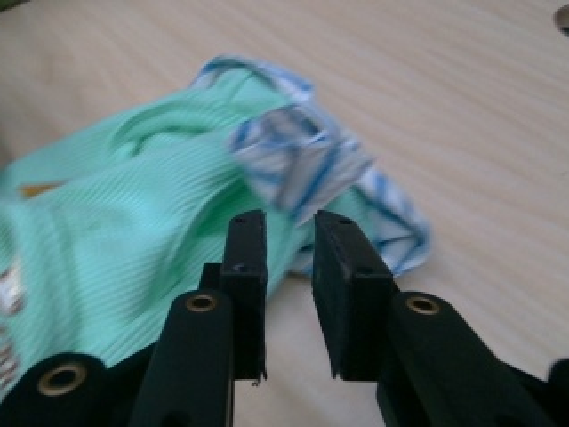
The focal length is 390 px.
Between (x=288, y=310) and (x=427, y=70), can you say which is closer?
(x=288, y=310)

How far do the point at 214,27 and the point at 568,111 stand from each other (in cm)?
21.1

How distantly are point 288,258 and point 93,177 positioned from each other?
0.09 meters

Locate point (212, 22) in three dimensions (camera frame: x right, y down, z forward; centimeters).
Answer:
(-4.8, -12.8, 25.4)

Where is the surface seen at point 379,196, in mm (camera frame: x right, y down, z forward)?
(36, -7, 153)

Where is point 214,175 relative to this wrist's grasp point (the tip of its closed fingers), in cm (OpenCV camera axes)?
(-2.5, -2.1, 3.0)

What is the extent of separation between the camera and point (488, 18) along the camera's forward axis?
260mm

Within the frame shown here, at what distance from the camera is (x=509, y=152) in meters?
0.21

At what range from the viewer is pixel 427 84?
0.23m

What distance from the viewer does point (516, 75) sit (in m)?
0.23

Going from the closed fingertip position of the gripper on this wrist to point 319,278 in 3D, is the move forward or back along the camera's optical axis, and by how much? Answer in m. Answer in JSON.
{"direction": "back", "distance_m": 0.023}

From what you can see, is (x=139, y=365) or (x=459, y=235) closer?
(x=139, y=365)

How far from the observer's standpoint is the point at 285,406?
14.3 centimetres

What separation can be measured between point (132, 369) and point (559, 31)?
30.7 centimetres

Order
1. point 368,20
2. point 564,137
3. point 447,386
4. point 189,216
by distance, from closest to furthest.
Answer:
point 447,386, point 189,216, point 564,137, point 368,20

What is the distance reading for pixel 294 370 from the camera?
149mm

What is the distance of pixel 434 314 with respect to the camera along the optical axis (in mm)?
68

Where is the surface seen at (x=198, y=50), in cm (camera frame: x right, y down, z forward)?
(-5.5, -10.3, 24.0)

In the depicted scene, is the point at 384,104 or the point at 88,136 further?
the point at 384,104

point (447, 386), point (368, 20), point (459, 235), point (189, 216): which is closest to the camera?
point (447, 386)

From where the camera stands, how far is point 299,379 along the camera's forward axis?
14.8 centimetres

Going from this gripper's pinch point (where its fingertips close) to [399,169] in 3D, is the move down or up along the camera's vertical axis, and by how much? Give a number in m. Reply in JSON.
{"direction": "up", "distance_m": 0.028}

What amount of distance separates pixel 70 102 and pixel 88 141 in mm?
54

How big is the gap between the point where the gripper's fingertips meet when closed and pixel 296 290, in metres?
0.06

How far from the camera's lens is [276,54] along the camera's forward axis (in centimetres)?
23.9

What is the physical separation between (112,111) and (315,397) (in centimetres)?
18.0

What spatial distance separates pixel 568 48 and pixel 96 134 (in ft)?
0.90
